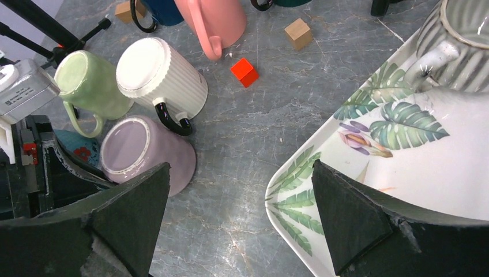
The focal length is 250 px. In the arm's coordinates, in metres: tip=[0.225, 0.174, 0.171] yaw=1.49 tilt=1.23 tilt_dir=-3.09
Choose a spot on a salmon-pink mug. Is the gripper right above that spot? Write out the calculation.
Salmon-pink mug: pixel (214, 17)
Going straight down, the gripper lands at: (290, 193)
Error right in the image ≈ -0.077 m
Error up in the image ≈ 0.229 m
Image right, in the arm's axes = (cos(yaw), sin(yaw)) = (cos(1.49), sin(1.49)) = (0.081, 0.997)
Image up, in the arm's axes = (-sin(yaw), cos(yaw)) = (-0.997, 0.081)
Move = error right × image right + error up × image up = -0.077 × (0.081, 0.997) + 0.229 × (-0.997, 0.081) = (-0.235, -0.058) m
Target = tip + move = (0.225, 0.174) + (-0.235, -0.058) = (-0.010, 0.116) m
Distance to move = √((-0.235)² + (-0.058)²) = 0.242 m
Lined up (within 0.02 m)? 0.242 ≥ 0.02, so no
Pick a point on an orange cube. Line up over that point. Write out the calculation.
Orange cube: pixel (243, 70)
Going straight down, the gripper lands at: (290, 193)
Error right in the image ≈ -0.049 m
Error up in the image ≈ 0.161 m
Image right, in the arm's axes = (cos(yaw), sin(yaw)) = (cos(1.49), sin(1.49)) = (0.081, 0.997)
Image up, in the arm's axes = (-sin(yaw), cos(yaw)) = (-0.997, 0.081)
Move = error right × image right + error up × image up = -0.049 × (0.081, 0.997) + 0.161 × (-0.997, 0.081) = (-0.164, -0.036) m
Target = tip + move = (0.225, 0.174) + (-0.164, -0.036) = (0.061, 0.138) m
Distance to move = √((-0.164)² + (-0.036)²) = 0.168 m
Lined up already (within 0.02 m)? 0.168 ≥ 0.02, so no
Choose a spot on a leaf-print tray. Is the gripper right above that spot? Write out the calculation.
Leaf-print tray: pixel (343, 134)
Going straight down, the gripper lands at: (290, 193)
Error right in the image ≈ 0.066 m
Error up in the image ≈ 0.064 m
Image right, in the arm's axes = (cos(yaw), sin(yaw)) = (cos(1.49), sin(1.49)) = (0.081, 0.997)
Image up, in the arm's axes = (-sin(yaw), cos(yaw)) = (-0.997, 0.081)
Move = error right × image right + error up × image up = 0.066 × (0.081, 0.997) + 0.064 × (-0.997, 0.081) = (-0.058, 0.071) m
Target = tip + move = (0.225, 0.174) + (-0.058, 0.071) = (0.167, 0.245) m
Distance to move = √((-0.058)² + 0.071²) = 0.092 m
Lined up (within 0.02 m)? 0.092 ≥ 0.02, so no
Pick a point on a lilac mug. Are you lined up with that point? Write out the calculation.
Lilac mug: pixel (139, 144)
Going straight down, the gripper lands at: (290, 193)
Error right in the image ≈ -0.154 m
Error up in the image ≈ 0.053 m
Image right, in the arm's axes = (cos(yaw), sin(yaw)) = (cos(1.49), sin(1.49)) = (0.081, 0.997)
Image up, in the arm's axes = (-sin(yaw), cos(yaw)) = (-0.997, 0.081)
Move = error right × image right + error up × image up = -0.154 × (0.081, 0.997) + 0.053 × (-0.997, 0.081) = (-0.065, -0.149) m
Target = tip + move = (0.225, 0.174) + (-0.065, -0.149) = (0.160, 0.025) m
Distance to move = √((-0.065)² + (-0.149)²) = 0.163 m
Lined up (within 0.02 m)? 0.163 ≥ 0.02, so no
